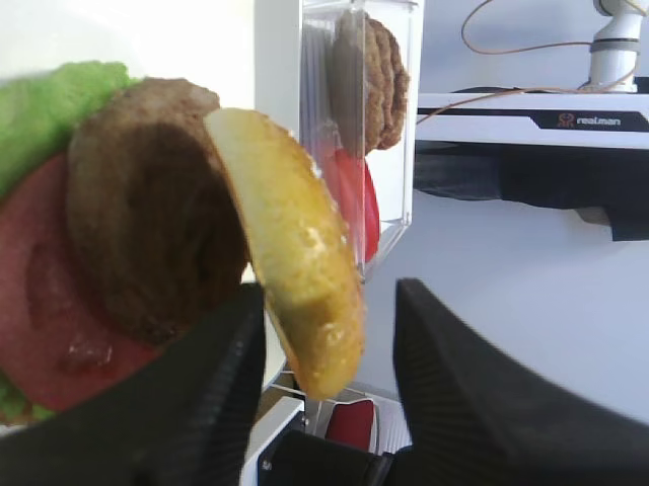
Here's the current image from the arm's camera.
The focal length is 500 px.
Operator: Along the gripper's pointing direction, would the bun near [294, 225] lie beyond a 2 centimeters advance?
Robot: no
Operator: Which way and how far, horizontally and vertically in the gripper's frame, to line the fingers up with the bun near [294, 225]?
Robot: 0.8 centimeters left, 2.6 centimeters up
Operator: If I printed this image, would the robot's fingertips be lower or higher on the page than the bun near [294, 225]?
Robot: lower
